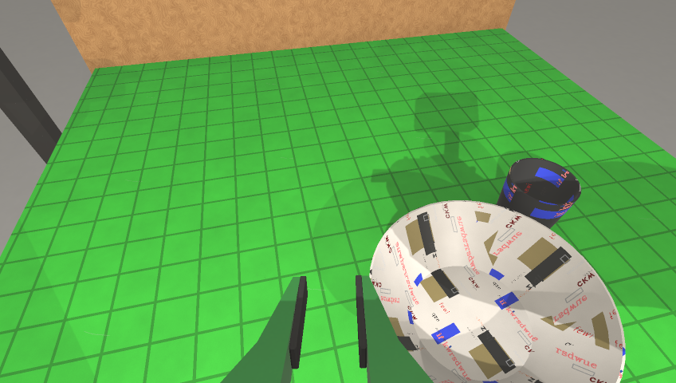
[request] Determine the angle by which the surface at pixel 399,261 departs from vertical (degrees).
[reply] 39 degrees
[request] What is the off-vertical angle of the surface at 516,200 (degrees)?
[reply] 4 degrees
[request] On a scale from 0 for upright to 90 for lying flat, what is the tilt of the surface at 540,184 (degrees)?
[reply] 5 degrees
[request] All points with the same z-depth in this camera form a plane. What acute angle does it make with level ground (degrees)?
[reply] 43 degrees
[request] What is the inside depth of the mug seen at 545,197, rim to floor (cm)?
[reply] 7.8 centimetres
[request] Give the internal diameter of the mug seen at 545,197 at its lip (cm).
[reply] 7.2 centimetres
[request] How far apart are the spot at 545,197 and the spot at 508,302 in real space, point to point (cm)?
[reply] 15.1 centimetres
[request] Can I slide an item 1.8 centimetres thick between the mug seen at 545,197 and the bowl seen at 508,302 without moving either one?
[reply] no
